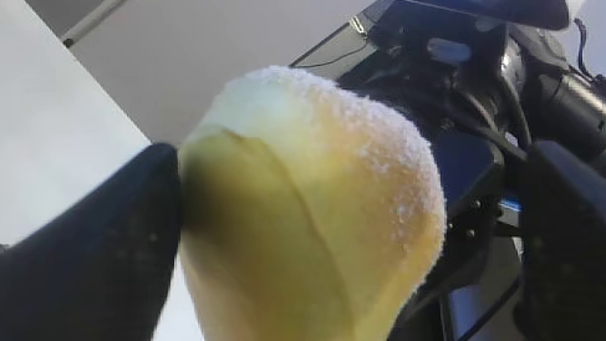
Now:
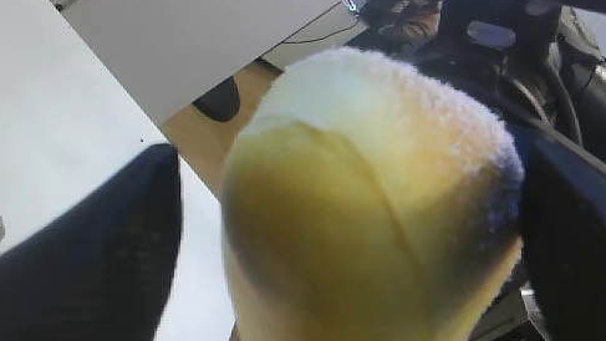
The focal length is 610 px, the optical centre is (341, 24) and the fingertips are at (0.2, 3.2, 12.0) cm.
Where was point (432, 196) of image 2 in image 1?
[340, 191]
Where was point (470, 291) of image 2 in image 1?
[388, 277]
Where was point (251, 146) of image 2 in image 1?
[191, 151]
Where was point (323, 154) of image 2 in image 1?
[245, 157]
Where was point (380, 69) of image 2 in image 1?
[298, 84]
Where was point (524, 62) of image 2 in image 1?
[479, 75]
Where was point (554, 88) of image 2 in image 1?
[506, 98]
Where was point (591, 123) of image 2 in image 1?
[562, 131]
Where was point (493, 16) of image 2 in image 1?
[449, 33]
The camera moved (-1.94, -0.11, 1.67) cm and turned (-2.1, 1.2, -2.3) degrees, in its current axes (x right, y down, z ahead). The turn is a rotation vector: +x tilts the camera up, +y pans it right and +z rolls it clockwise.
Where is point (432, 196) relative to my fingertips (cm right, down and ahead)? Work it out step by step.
Same point in image 1: (340, 191)
Lens distortion: small
Without the rotation = (340, 191) rotated by (2.1, -1.2, 2.3) degrees = (321, 167)
Shift in x = 321 - 432 = -111 px
Pixels from centre = 321 - 341 = -20 px
Depth = (focal length * move right - pixels from centre * move ahead) / shift = (610 * (-1.94) - (-20) * 1.67) / (-111) = (-1183.4 - (-33.4)) / (-111) = -1150 / (-111) = 10.4 cm
Right of the camera = (x - centre x) * depth / focal length = (432 - 341) * 10.4 / 610 = 1.6 cm
Down from the camera = (y - centre y) * depth / focal length = (196 - 24) * 10.4 / 610 = 2.9 cm
From the fingertips = (right, down, depth) - fingertips = (1.6, 2.9, 10.4) - (0.2, 3.2, 12.0) = (1.4, -0.3, -1.6) cm
Is that point where the fingertips would close? yes
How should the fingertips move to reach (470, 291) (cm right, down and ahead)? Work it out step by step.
Same point in image 1: (388, 277)
Lens distortion: small
Without the rotation = (388, 277) rotated by (2.1, -1.2, 2.3) degrees = (365, 252)
Shift in x = 365 - 470 = -105 px
Pixels from centre = 365 - 341 = 24 px
Depth = (focal length * move right - pixels from centre * move ahead) / shift = (610 * (-1.94) - 24 * 1.67) / (-105) = (-1183.4 - 40.08) / (-105) = -1223.48 / (-105) = 11.7 cm
Right of the camera = (x - centre x) * depth / focal length = (470 - 341) * 11.7 / 610 = 2.5 cm
Down from the camera = (y - centre y) * depth / focal length = (291 - 24) * 11.7 / 610 = 5.1 cm
From the fingertips = (right, down, depth) - fingertips = (2.5, 5.1, 11.7) - (0.2, 3.2, 12.0) = (2.3, 1.9, -0.3) cm
Is that point where the fingertips would close? maybe
